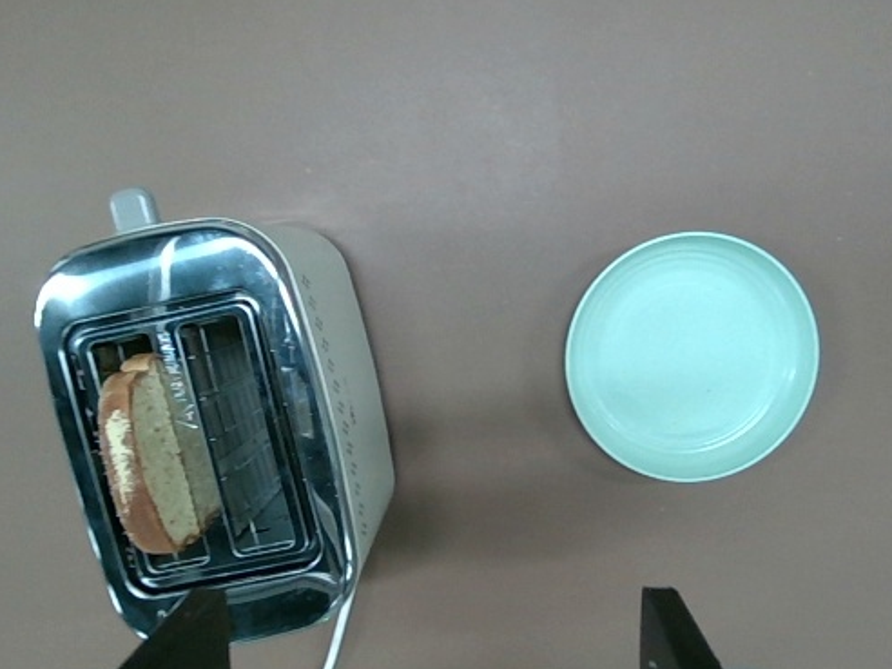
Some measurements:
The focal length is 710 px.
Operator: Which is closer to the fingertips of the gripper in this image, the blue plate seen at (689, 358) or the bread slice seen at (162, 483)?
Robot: the bread slice
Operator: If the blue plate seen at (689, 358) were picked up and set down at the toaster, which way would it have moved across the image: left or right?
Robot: left
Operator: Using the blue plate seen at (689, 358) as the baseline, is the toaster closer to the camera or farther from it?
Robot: closer
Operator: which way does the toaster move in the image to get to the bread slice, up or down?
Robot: down
